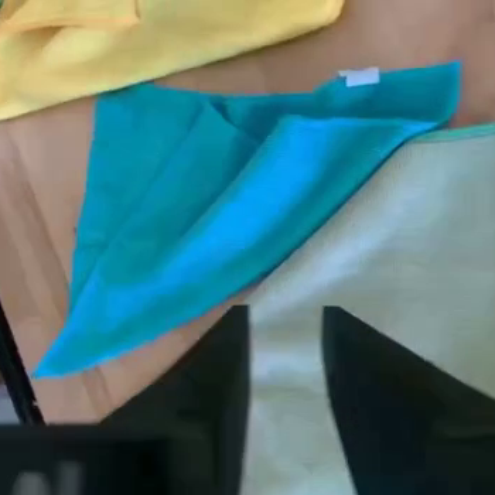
(1) In a per-half count of items, which half's total, left or right, does the pale cloth near (430, 283) add to?
Solution: Right.
(2) Suppose the robot wants the pale cloth near (430, 283) to leave its view as fast as possible. Should it rotate the camera right or left?
Solution: Left.
